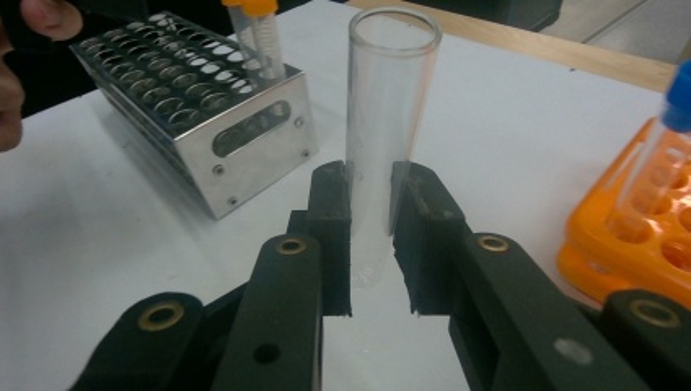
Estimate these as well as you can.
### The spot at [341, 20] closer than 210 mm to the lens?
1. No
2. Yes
1.

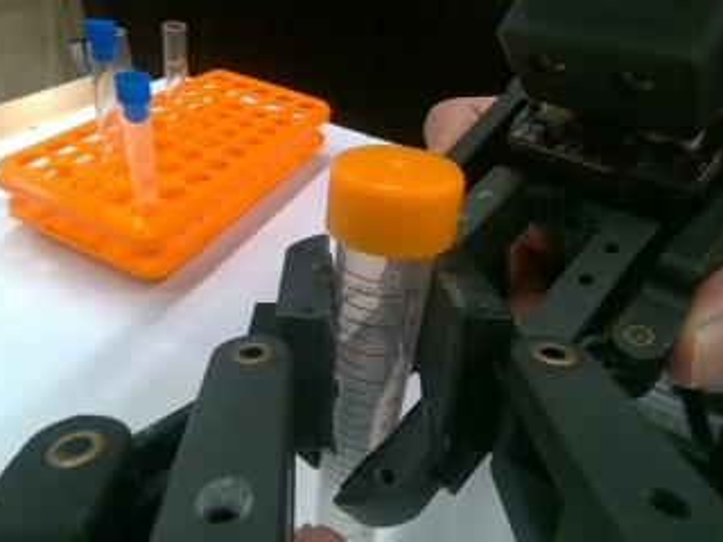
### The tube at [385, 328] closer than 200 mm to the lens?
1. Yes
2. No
1.

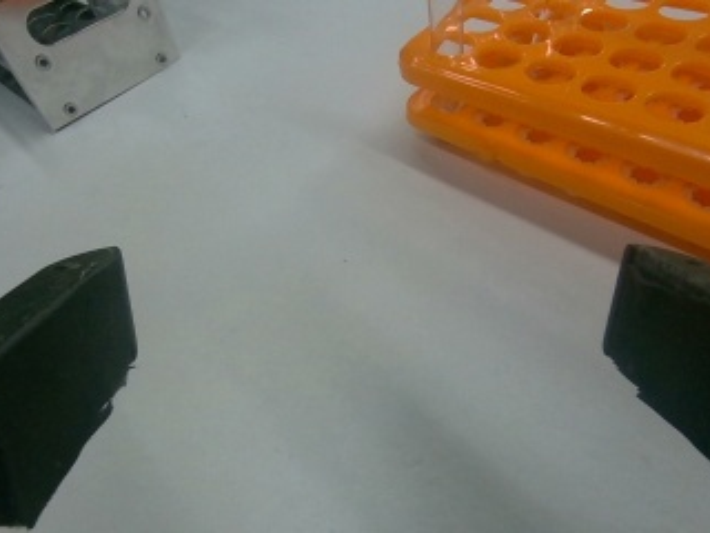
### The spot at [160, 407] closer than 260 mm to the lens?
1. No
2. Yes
2.

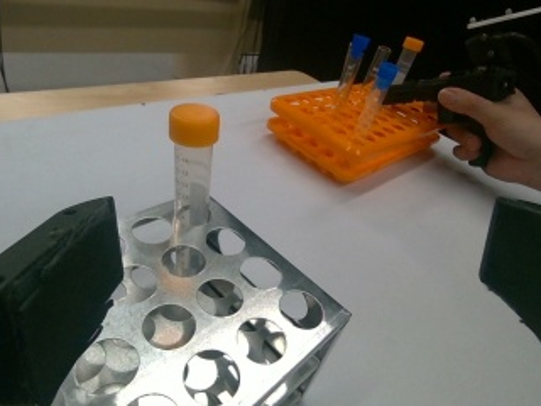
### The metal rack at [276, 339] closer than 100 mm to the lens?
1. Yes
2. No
2.

